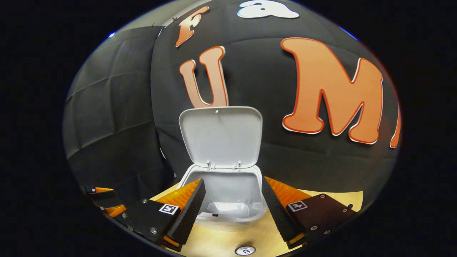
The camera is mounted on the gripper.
What's the depth of the lid at x=221, y=129 in this frame?
Answer: I'd say 25.3 cm.
Is the lid at x=221, y=129's width under 10 cm?
Answer: no
